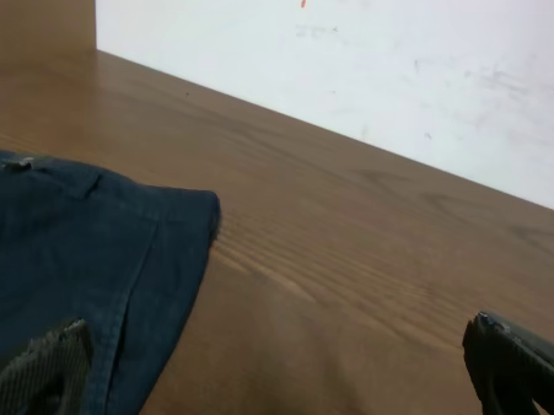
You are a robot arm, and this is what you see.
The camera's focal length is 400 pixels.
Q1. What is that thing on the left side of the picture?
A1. A dark blue piece of fabric, possibly denim clothing

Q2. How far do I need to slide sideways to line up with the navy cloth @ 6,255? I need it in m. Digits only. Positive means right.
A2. -0.193

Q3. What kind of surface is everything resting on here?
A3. A brown wood-grain tabletop

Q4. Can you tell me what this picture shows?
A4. A dark blue fabric item lies on a brown wooden surface in front of a scuffed white area, with dark gripper fingers showing at the bottom corners.

